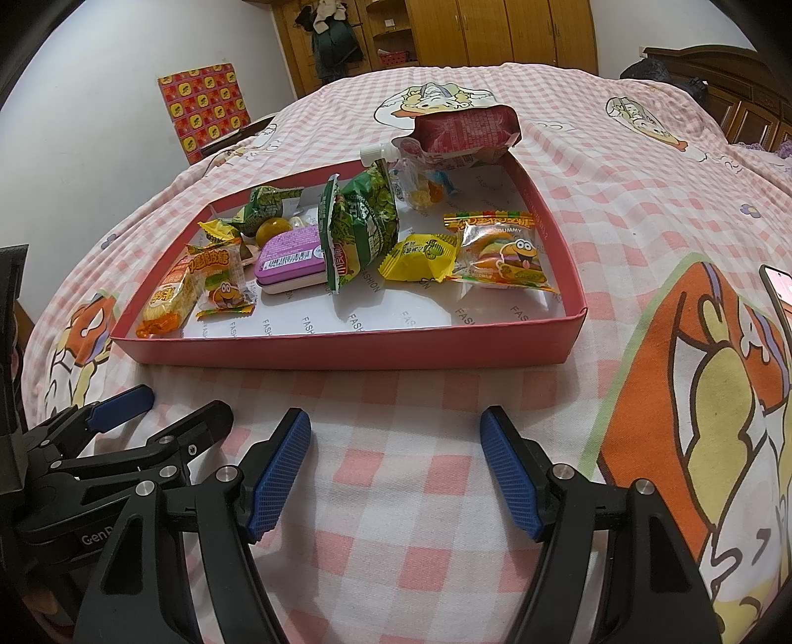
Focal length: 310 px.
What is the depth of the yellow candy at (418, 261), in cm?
15.5
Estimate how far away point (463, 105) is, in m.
0.502
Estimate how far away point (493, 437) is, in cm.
9.5
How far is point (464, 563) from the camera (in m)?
0.079
